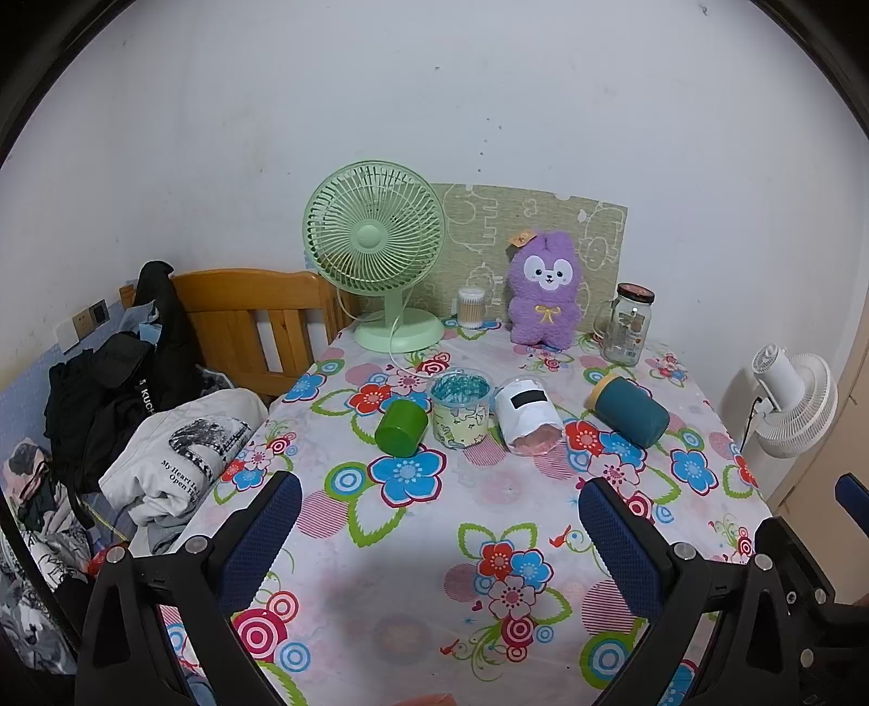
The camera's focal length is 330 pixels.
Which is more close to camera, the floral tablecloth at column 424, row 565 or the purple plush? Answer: the floral tablecloth
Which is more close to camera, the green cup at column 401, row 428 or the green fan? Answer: the green cup
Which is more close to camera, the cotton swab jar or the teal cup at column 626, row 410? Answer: the teal cup
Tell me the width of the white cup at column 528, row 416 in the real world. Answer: 0.067 m
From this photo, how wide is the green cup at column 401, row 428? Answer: 0.050 m
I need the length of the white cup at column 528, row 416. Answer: 0.095 m
